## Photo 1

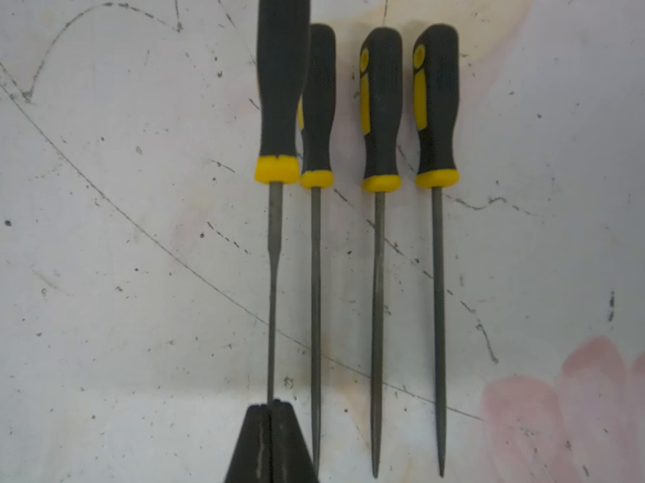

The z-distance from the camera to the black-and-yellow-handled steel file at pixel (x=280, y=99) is 8 cm.
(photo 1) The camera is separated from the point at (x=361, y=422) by 15 cm.
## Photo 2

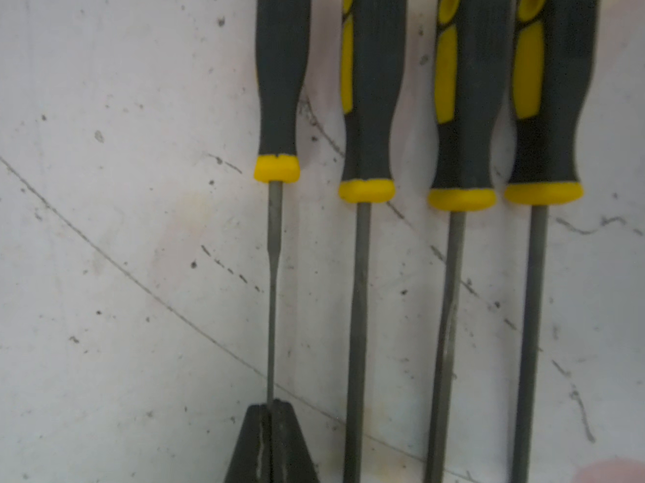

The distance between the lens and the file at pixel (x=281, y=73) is 8 cm.
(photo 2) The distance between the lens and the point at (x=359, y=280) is 10 cm.
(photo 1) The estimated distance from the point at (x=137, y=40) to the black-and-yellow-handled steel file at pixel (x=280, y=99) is 10 cm.
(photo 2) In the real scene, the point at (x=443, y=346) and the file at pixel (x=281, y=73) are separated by 9 cm, point to point.
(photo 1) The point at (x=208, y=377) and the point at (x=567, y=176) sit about 18 cm from each other.
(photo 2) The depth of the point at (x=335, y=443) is 11 cm.
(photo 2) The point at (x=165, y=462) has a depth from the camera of 10 cm.
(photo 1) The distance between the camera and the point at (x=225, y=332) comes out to 14 cm.
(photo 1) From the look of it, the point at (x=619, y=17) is 18 cm from the camera.
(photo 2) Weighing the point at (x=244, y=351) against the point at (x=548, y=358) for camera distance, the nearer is the point at (x=244, y=351).
